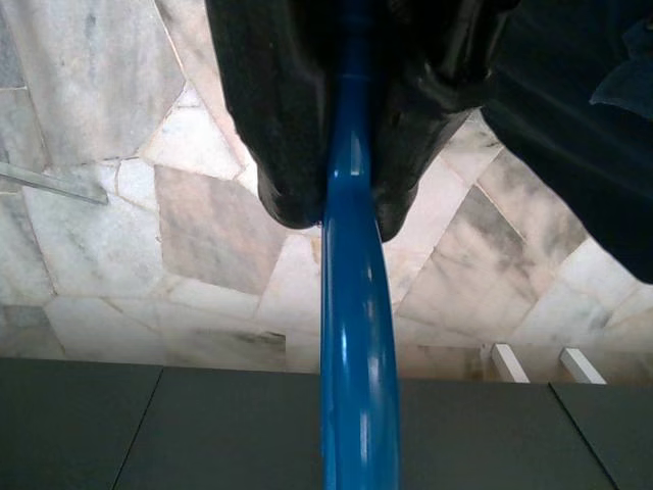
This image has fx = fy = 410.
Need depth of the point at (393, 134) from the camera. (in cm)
6.4
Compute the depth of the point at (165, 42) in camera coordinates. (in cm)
68.2
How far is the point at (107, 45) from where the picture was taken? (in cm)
68.1
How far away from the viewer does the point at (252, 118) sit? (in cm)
6.1
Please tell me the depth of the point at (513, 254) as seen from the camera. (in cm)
92.0
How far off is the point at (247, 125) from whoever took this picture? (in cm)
6.2
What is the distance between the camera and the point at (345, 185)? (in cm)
6.5
